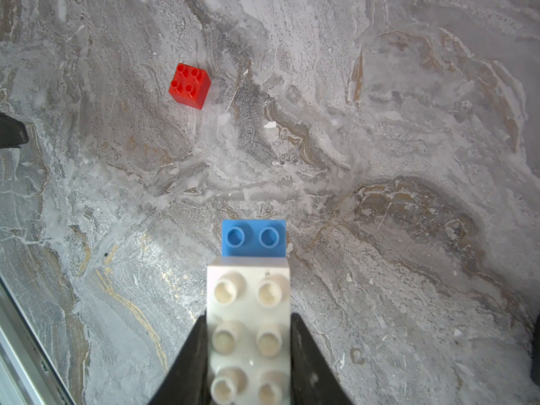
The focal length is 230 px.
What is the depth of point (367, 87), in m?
0.227
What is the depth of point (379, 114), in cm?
22.3
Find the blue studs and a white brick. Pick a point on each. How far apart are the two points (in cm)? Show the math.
Blue studs: pixel (253, 238), depth ≈ 10.5 cm
White brick: pixel (248, 332), depth ≈ 8.2 cm
Difference in the image plane ≈ 2.8 cm
Depth difference = 10.5 - 8.2 = 2.3 cm
Total distance = √(difference in the image plane² + depth difference²) = √(2.8² + 2.3²) = 3.6 cm
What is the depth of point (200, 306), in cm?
22.8
